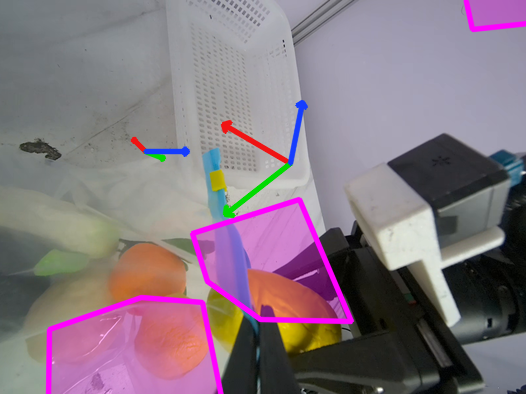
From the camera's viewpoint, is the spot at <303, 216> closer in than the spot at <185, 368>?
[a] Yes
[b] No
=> b
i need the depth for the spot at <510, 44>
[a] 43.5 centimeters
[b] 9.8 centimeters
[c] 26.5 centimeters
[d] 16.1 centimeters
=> a
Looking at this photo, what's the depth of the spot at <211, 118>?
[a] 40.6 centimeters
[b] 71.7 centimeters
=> a
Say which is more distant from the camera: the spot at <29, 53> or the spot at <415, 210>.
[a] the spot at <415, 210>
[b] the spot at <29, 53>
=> b
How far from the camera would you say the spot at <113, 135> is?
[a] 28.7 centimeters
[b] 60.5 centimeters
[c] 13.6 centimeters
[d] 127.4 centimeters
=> a
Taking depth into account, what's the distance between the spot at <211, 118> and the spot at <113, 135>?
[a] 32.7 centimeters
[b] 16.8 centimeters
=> b
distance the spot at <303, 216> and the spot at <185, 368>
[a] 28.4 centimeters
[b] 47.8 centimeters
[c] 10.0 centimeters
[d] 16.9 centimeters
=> b
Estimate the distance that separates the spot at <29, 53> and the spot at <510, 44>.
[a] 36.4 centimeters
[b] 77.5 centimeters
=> b
